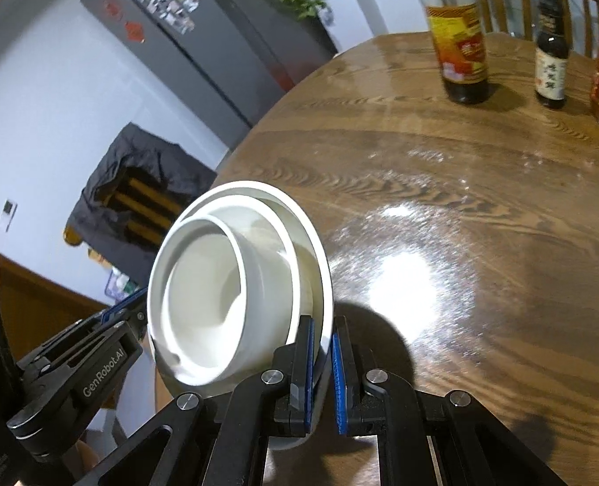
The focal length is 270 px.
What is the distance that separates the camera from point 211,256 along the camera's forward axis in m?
0.154

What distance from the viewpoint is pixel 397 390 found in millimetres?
67

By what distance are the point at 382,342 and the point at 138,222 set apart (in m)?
0.885

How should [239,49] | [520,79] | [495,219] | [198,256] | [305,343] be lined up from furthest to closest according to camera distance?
[239,49], [520,79], [495,219], [198,256], [305,343]

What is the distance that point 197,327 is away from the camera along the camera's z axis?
154mm

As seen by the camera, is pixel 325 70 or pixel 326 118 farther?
pixel 325 70

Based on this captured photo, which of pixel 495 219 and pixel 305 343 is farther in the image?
pixel 495 219

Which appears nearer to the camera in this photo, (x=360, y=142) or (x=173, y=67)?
(x=360, y=142)

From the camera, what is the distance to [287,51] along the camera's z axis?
1007 millimetres

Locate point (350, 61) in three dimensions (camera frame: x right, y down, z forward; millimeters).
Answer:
(92, -353, 435)

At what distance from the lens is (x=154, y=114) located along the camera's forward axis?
1.433m

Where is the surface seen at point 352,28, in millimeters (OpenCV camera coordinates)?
(231, -1047, 995)

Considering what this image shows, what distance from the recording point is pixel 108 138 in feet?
4.101

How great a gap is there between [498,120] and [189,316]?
0.365 metres

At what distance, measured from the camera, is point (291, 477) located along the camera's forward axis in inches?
7.16

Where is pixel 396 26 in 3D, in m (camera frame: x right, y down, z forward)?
(0.469, -1.122, 1.001)

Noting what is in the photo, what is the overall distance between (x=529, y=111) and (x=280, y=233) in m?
0.341

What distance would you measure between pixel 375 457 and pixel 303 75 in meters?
1.365

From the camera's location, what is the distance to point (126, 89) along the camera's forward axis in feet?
3.976

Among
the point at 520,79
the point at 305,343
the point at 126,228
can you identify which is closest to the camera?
the point at 305,343

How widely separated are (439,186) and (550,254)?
5.07 inches

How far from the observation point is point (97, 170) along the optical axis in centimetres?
70.1

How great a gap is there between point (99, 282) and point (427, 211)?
1.848 meters
